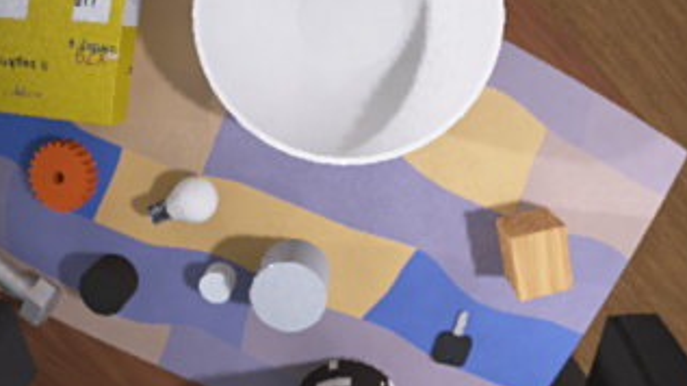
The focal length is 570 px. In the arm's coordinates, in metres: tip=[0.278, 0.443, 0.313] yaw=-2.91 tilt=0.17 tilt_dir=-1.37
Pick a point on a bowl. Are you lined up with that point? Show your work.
Bowl: at (347, 14)
Going straight down, the gripper lands at: (342, 130)
Gap right in the picture ~ 0.000 m
Gap up in the picture ~ 0.067 m
Picture right, in the arm's axes = (cos(yaw), sin(yaw)) = (cos(-2.91), sin(-2.91)) = (-0.973, -0.230)
Picture up, in the arm's axes = (-sin(yaw), cos(yaw)) = (0.230, -0.973)
Move = gap right * picture right + gap up * picture up = 0.000 * (-0.973, -0.230) + 0.067 * (0.230, -0.973) = (0.015, -0.065) m
Target = tip + move = (0.278, 0.443) + (0.015, -0.065) = (0.293, 0.378) m
Length of the move = sqrt(0.015**2 + (-0.065)**2) = 0.067 m
Lined up (within 0.02 m)? 0.067 >= 0.02, so no
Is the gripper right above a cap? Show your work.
Cap: at (217, 282)
Going straight down, the gripper lands at: (342, 130)
Gap right in the picture ~ -0.080 m
Gap up in the picture ~ -0.100 m
Picture right, in the arm's axes = (cos(yaw), sin(yaw)) = (cos(-2.91), sin(-2.91)) = (-0.973, -0.230)
Picture up, in the arm's axes = (-sin(yaw), cos(yaw)) = (0.230, -0.973)
Move = gap right * picture right + gap up * picture up = -0.080 * (-0.973, -0.230) + (-0.100) * (0.230, -0.973) = (0.055, 0.116) m
Target = tip + move = (0.278, 0.443) + (0.055, 0.116) = (0.333, 0.559) m
Length of the move = sqrt(0.055**2 + 0.116**2) = 0.128 m
Lined up (within 0.02 m)? 0.128 >= 0.02, so no
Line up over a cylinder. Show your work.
Cylinder: at (291, 285)
Going straight down, the gripper lands at: (342, 130)
Gap right in the picture ~ -0.028 m
Gap up in the picture ~ -0.090 m
Picture right, in the arm's axes = (cos(yaw), sin(yaw)) = (cos(-2.91), sin(-2.91)) = (-0.973, -0.230)
Picture up, in the arm's axes = (-sin(yaw), cos(yaw)) = (0.230, -0.973)
Move = gap right * picture right + gap up * picture up = -0.028 * (-0.973, -0.230) + (-0.090) * (0.230, -0.973) = (0.007, 0.094) m
Target = tip + move = (0.278, 0.443) + (0.007, 0.094) = (0.285, 0.537) m
Length of the move = sqrt(0.007**2 + 0.094**2) = 0.094 m
Lined up before moving (within 0.02 m)? 0.094 >= 0.02, so no
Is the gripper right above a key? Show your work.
Key: at (454, 345)
Going straight down, the gripper lands at: (342, 130)
Gap right in the picture ~ 0.078 m
Gap up in the picture ~ -0.151 m
Picture right, in the arm's axes = (cos(yaw), sin(yaw)) = (cos(-2.91), sin(-2.91)) = (-0.973, -0.230)
Picture up, in the arm's axes = (-sin(yaw), cos(yaw)) = (0.230, -0.973)
Move = gap right * picture right + gap up * picture up = 0.078 * (-0.973, -0.230) + (-0.151) * (0.230, -0.973) = (-0.111, 0.129) m
Target = tip + move = (0.278, 0.443) + (-0.111, 0.129) = (0.167, 0.572) m
Length of the move = sqrt((-0.111)**2 + 0.129**2) = 0.170 m
Lined up (within 0.02 m)? 0.170 >= 0.02, so no
